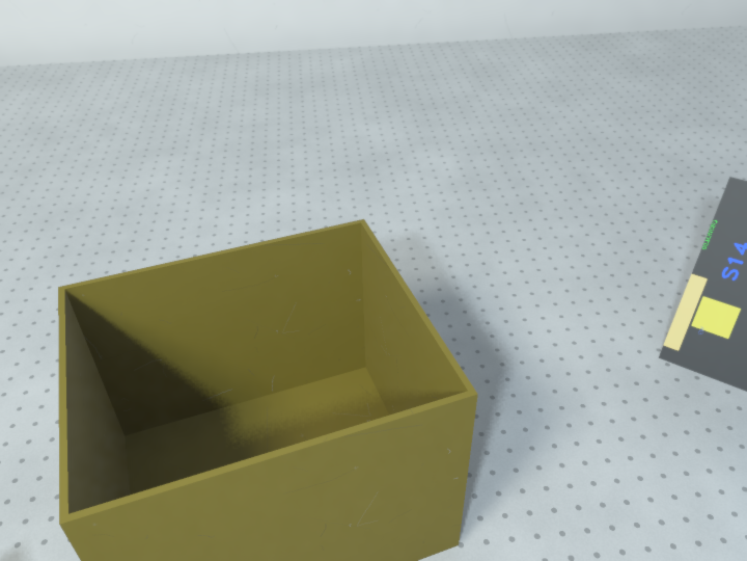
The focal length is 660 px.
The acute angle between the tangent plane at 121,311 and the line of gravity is 0°.
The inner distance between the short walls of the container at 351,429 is 11.2 cm.
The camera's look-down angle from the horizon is 39°.
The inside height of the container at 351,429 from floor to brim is 8.4 cm.
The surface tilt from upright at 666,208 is 90°.
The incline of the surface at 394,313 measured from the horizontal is 90°.
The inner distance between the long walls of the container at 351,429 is 9.5 cm.
